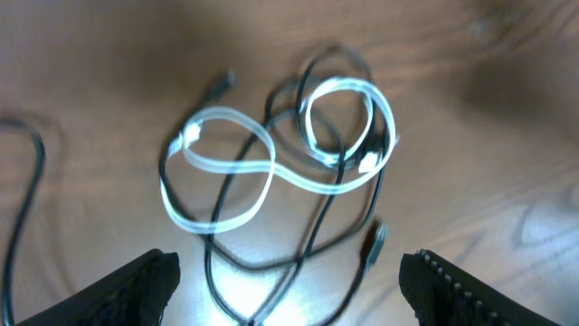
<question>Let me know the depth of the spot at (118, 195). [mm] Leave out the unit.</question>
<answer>233</answer>
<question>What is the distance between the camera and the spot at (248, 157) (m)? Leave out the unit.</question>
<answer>0.263</answer>
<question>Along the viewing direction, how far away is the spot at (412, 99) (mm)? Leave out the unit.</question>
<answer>315</answer>
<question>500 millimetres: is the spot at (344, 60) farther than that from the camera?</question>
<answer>no</answer>
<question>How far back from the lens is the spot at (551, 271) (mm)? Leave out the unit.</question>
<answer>359</answer>
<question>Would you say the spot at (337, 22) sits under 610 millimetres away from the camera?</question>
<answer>yes</answer>
